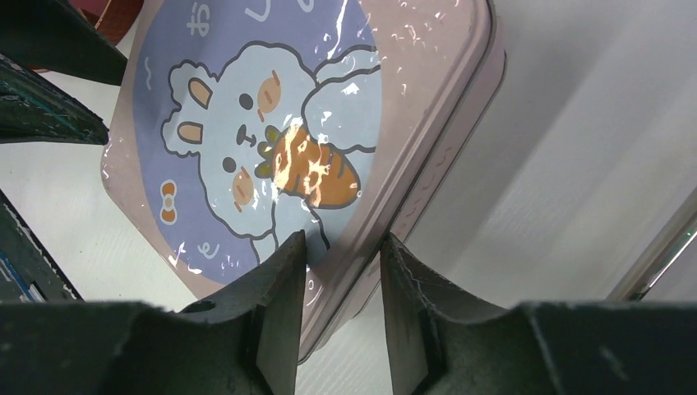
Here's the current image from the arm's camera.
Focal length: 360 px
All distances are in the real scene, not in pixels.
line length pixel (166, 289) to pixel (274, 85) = 223mm
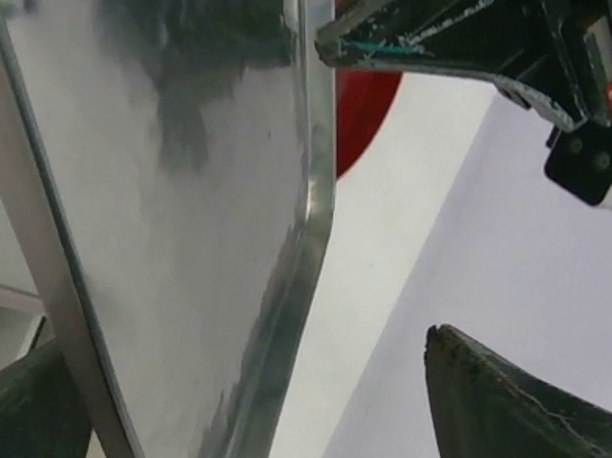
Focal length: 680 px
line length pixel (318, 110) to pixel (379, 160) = 366mm
